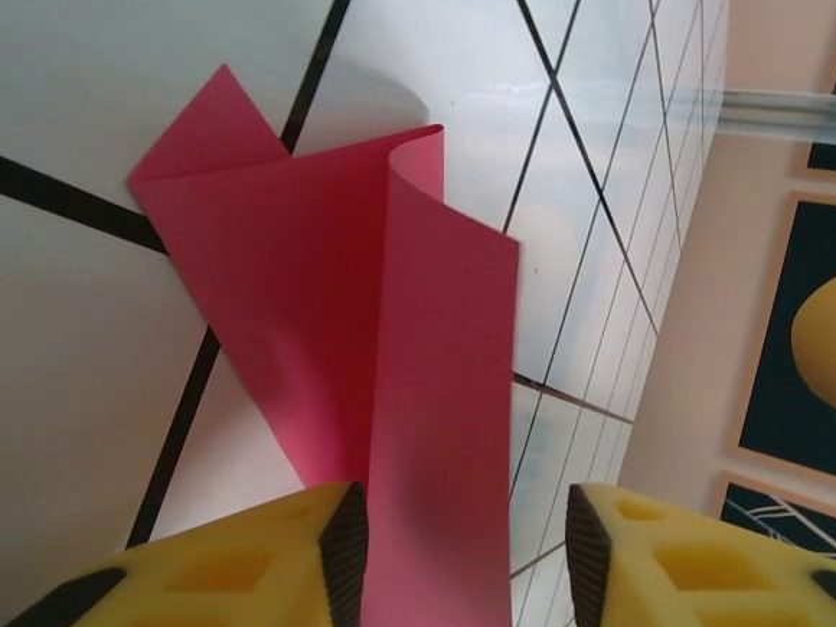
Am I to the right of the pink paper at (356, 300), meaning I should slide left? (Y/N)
Y

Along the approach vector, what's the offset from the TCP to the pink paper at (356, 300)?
0.029 meters along the approach axis.

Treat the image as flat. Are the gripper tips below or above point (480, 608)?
In the image, the gripper tips are above point (480, 608).

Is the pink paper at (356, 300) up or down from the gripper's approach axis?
Go up.

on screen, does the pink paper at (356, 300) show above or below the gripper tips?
In the photo, the pink paper at (356, 300) is above the gripper tips.

